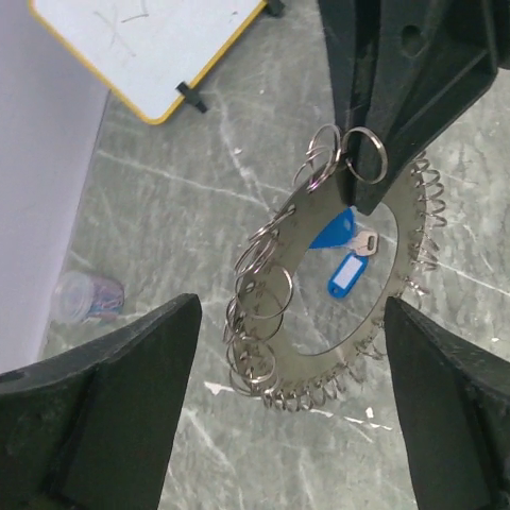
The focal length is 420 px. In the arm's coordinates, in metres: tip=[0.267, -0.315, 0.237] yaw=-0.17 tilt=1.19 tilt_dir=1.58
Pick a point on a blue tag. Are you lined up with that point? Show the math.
Blue tag: at (353, 266)
Going straight down, the gripper lands at: (426, 349)
Error right in the image ≈ -0.061 m
Error up in the image ≈ 0.077 m
Image right, in the arm's axes = (cos(yaw), sin(yaw)) = (cos(-0.17), sin(-0.17)) = (0.986, -0.169)
Image up, in the arm's axes = (-sin(yaw), cos(yaw)) = (0.169, 0.986)
Move = error right × image right + error up × image up = -0.061 × (0.986, -0.169) + 0.077 × (0.169, 0.986) = (-0.047, 0.086) m
Goal = tip + move = (0.267, -0.315) + (-0.047, 0.086) = (0.220, -0.229) m
Length of the move = √((-0.047)² + 0.086²) = 0.098 m
Lined up (within 0.02 m)? 0.098 ≥ 0.02, so no
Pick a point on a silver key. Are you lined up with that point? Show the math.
Silver key: at (364, 243)
Going straight down, the gripper lands at: (426, 349)
Error right in the image ≈ -0.049 m
Error up in the image ≈ 0.097 m
Image right, in the arm's axes = (cos(yaw), sin(yaw)) = (cos(-0.17), sin(-0.17)) = (0.986, -0.169)
Image up, in the arm's axes = (-sin(yaw), cos(yaw)) = (0.169, 0.986)
Move = error right × image right + error up × image up = -0.049 × (0.986, -0.169) + 0.097 × (0.169, 0.986) = (-0.032, 0.104) m
Goal = tip + move = (0.267, -0.315) + (-0.032, 0.104) = (0.235, -0.211) m
Length of the move = √((-0.032)² + 0.104²) = 0.109 m
Lined up (within 0.02 m)? 0.109 ≥ 0.02, so no
